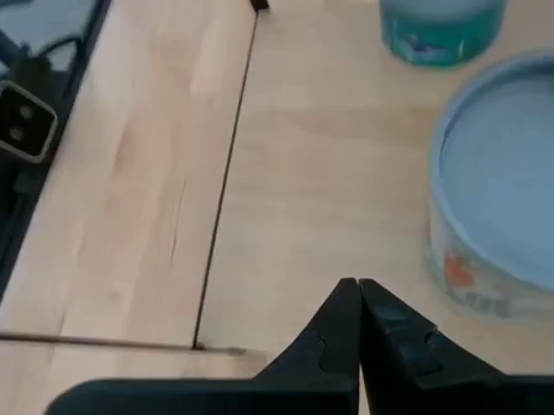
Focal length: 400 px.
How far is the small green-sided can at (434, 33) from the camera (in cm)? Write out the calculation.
Actual size ≈ 5.8 cm
Edge pixels: (383, 33), (497, 33)
Size in pixels = 497 - 383 = 114 px
Depth = focal length × actual size / size in pixels = 400 × 5.8 / 114 = 20.4 cm
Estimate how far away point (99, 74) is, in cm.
31.3
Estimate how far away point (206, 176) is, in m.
0.262
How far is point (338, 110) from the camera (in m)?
0.214
